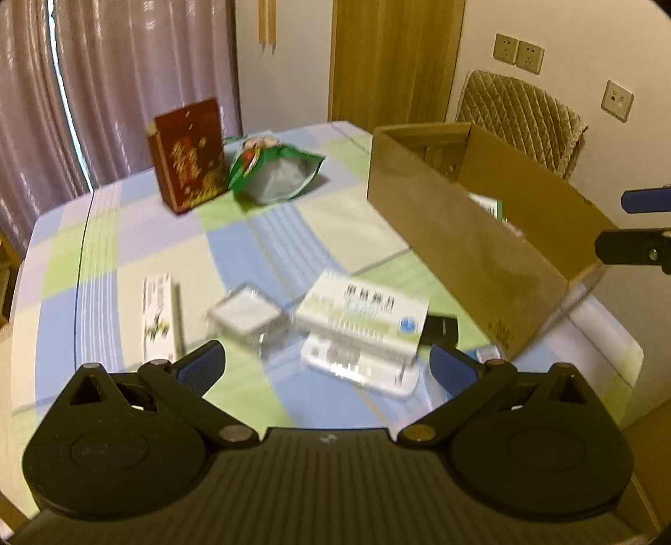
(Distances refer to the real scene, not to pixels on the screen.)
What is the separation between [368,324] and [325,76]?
2.161 ft

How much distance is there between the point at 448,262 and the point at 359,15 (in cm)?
63.3

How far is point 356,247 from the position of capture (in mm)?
405

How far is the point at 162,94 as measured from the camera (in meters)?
1.065

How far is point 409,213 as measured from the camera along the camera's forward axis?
0.381 meters

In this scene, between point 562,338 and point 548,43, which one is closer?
point 562,338

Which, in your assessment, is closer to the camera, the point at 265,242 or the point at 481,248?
the point at 481,248

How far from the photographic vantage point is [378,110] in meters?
0.786

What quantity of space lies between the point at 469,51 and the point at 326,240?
2.804 ft

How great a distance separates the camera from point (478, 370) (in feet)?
0.300

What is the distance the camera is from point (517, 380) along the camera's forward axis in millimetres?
78

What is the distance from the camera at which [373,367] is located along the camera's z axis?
10.68 inches

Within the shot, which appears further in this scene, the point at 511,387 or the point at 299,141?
the point at 299,141

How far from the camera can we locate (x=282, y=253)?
39.1cm

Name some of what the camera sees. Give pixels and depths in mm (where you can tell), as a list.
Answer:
- green foil pouch (274,171): 441 mm
- white-green medicine box (364,320): 277 mm
- narrow white carton (157,316): 285 mm
- red carton (188,155): 391 mm
- checked tablecloth (269,238): 409 mm
- small clear case (244,315)

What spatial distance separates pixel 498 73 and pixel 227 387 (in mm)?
1020

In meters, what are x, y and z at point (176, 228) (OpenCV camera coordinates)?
(-0.223, -0.058, 0.418)

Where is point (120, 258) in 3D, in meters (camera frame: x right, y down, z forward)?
(-0.293, -0.013, 0.372)
